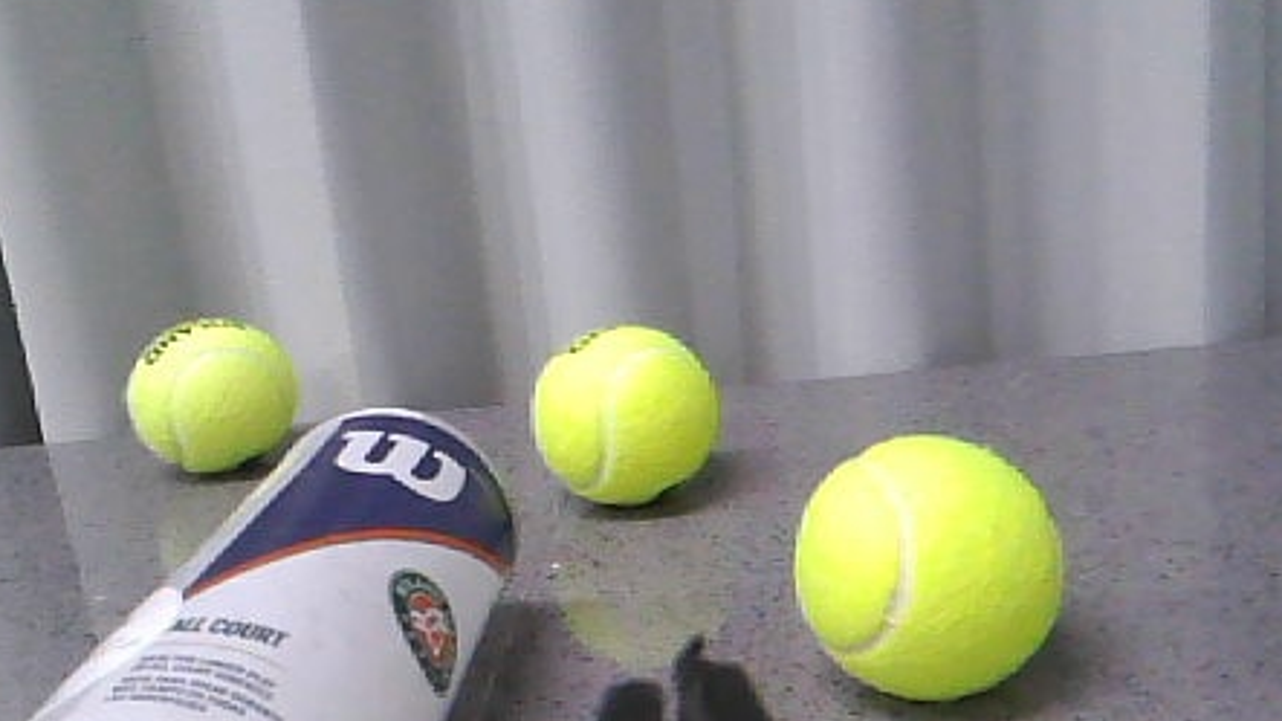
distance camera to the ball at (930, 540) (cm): 33.1
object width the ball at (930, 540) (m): 0.064
